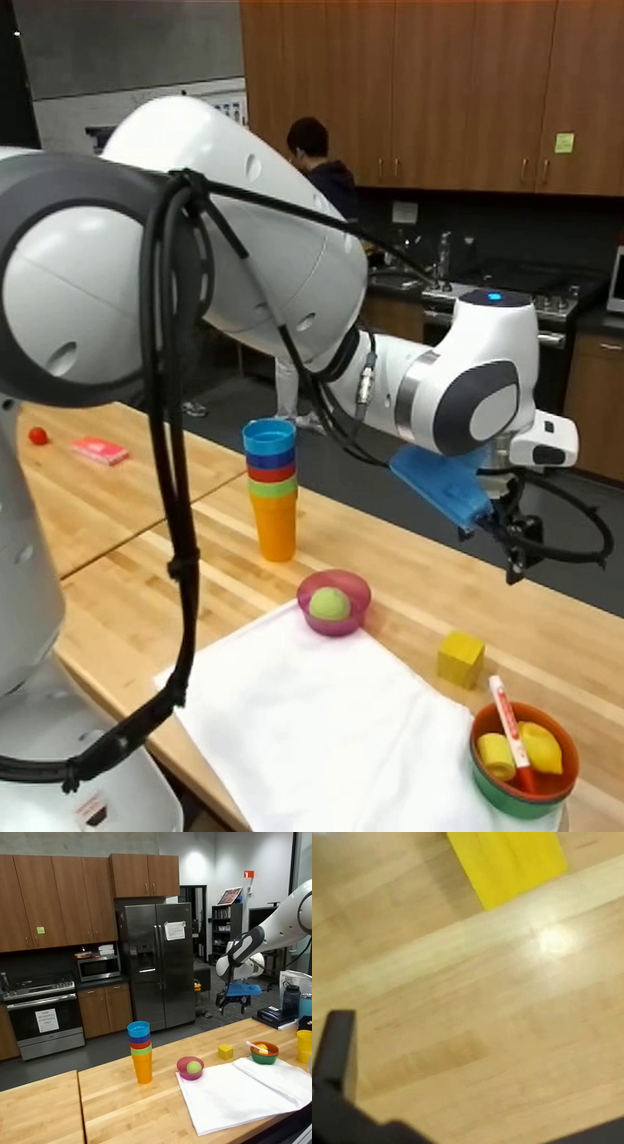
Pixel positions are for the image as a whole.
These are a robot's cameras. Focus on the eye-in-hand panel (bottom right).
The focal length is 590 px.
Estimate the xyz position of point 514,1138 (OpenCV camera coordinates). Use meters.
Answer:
(0.036, 0.119, 0.476)

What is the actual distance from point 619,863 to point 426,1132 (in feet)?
0.803

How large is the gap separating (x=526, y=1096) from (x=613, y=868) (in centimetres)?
18.2

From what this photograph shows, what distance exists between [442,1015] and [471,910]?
0.080 meters

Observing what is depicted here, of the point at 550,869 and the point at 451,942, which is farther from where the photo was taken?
the point at 451,942

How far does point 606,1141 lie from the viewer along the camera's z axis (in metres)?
0.496

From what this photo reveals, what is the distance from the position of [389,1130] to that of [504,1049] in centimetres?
34.3

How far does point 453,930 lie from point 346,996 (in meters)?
0.086

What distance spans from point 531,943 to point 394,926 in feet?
0.301

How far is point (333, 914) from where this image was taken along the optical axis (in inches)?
14.50

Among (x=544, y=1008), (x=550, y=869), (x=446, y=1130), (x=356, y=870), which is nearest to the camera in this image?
(x=550, y=869)

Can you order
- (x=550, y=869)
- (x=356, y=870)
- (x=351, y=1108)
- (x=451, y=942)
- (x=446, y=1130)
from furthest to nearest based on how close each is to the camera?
(x=446, y=1130), (x=451, y=942), (x=356, y=870), (x=550, y=869), (x=351, y=1108)

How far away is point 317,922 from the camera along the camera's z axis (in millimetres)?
369

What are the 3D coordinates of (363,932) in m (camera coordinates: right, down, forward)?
(-0.068, -0.036, 0.376)

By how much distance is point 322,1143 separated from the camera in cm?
9.6

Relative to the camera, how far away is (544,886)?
37.9 centimetres

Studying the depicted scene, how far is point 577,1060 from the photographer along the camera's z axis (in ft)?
1.471

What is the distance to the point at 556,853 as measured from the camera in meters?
0.319

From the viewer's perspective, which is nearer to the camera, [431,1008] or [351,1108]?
[351,1108]

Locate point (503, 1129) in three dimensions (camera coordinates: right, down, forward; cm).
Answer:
(2.7, 11.1, 47.0)

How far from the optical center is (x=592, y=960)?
0.410 meters

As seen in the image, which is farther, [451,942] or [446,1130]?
[446,1130]

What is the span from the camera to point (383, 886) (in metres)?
0.364
